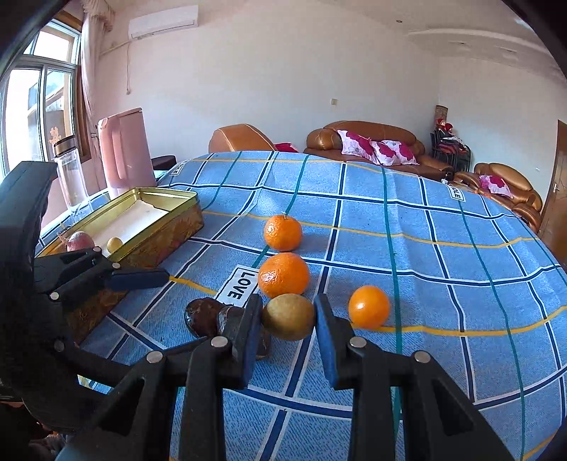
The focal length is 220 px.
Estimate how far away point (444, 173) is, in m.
2.414
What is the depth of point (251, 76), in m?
1.915
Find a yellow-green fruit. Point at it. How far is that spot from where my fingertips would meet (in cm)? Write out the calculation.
Where the fingertips would meet: at (287, 303), depth ≈ 12.9 cm
Yellow-green fruit: at (288, 316), depth ≈ 10.1 cm
Forward = object depth − fingertip depth = 10.1 − 12.9 = -2.8 cm
Right of the fingertips ≈ 0.0 cm
Down from the fingertips ≈ -0.2 cm
Distance = √(forward² + right² + down²) = √((-2.8)² + 0.0² + (-0.2)²) = 2.8 cm
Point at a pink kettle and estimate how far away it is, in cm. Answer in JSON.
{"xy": [127, 162], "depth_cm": 36.9}
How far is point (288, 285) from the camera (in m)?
0.180
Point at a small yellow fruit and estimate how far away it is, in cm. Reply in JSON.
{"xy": [115, 242], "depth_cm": 24.0}
